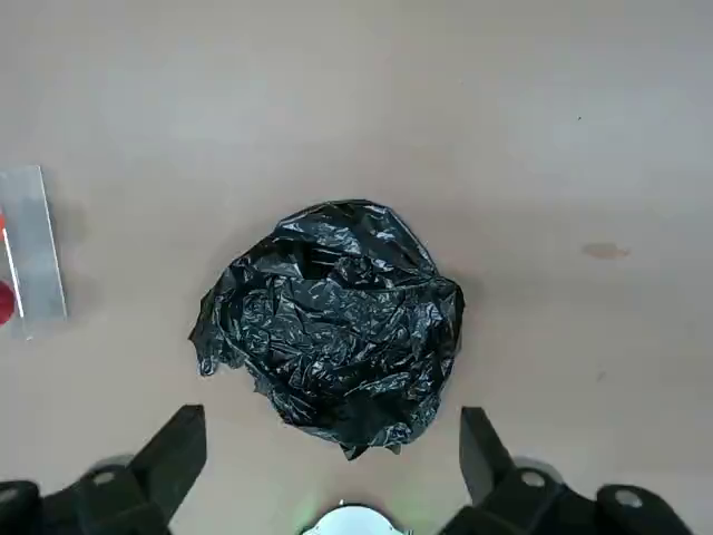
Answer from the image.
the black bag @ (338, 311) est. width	33.7 centimeters
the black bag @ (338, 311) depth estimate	63.7 centimeters
